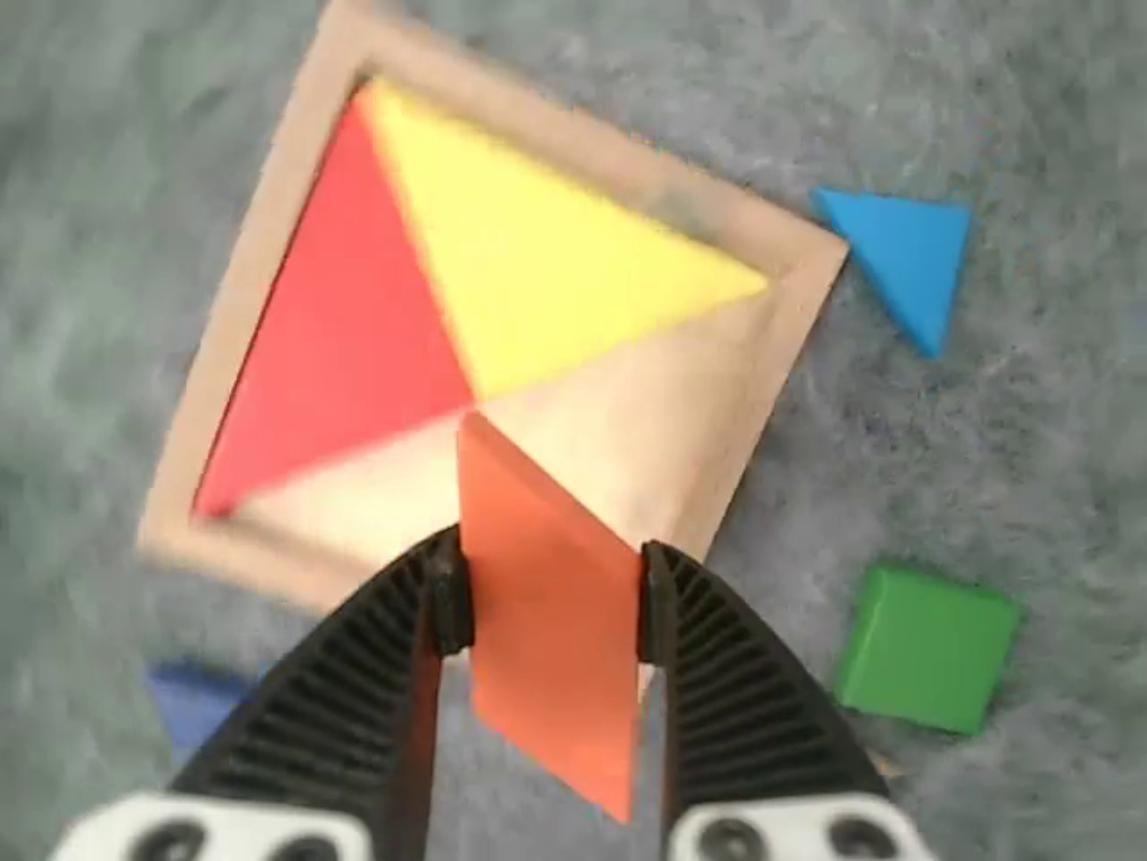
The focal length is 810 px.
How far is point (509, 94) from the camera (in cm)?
17.8
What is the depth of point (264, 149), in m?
0.189
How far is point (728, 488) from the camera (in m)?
0.194
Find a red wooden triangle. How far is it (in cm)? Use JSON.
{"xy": [352, 363], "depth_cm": 18.9}
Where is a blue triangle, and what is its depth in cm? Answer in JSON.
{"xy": [905, 241], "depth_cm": 18.4}
